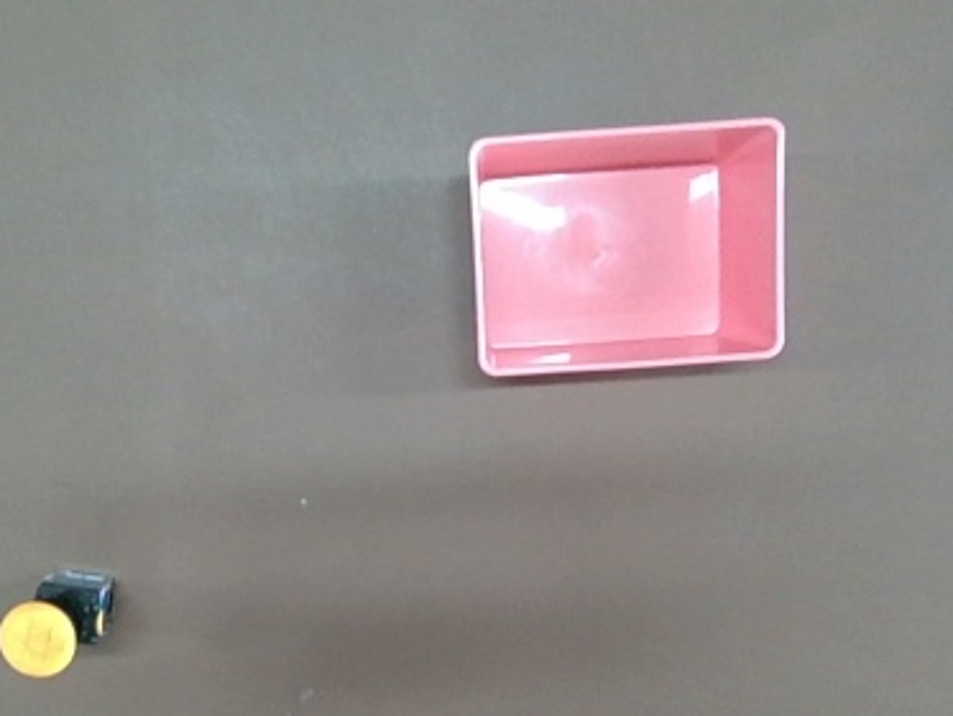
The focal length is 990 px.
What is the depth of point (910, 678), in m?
0.571
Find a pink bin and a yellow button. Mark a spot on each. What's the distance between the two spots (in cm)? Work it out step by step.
Pink bin: at (627, 241), depth ~ 52.7 cm
Yellow button: at (37, 632), depth ~ 49.5 cm
Gap across the image ~ 36.7 cm
Depth gap = 52.7 - 49.5 = 3.2 cm
Distance = sqrt(gap across the image**2 + depth gap**2) = sqrt(36.7**2 + 3.2**2) = 36.8 cm
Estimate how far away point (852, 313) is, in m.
0.534
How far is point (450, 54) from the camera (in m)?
0.514
